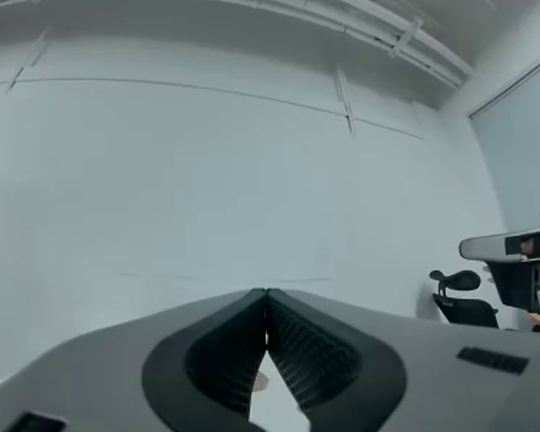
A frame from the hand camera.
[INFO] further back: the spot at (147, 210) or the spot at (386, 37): the spot at (386, 37)
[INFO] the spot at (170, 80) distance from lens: 1.10 m
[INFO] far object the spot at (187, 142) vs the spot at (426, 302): the spot at (426, 302)
